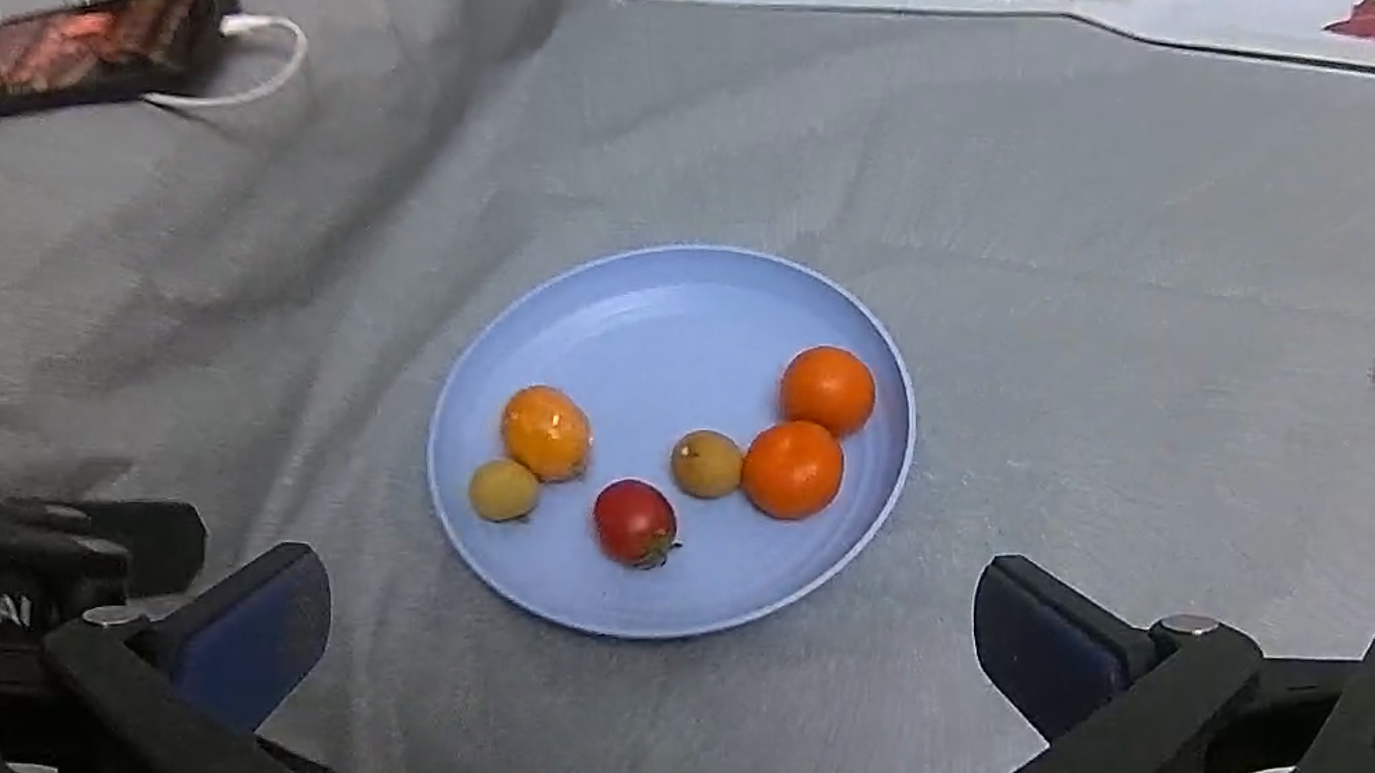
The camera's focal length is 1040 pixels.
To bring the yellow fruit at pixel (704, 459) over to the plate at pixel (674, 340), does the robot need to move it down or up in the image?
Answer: up
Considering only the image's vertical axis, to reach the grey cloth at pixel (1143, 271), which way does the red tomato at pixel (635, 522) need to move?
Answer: up
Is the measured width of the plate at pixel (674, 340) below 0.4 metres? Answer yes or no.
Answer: yes
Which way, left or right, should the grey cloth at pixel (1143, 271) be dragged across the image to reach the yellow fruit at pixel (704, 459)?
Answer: left
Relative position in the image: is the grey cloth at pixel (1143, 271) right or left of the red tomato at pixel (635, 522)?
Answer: right
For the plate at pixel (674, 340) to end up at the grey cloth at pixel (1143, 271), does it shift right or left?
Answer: right
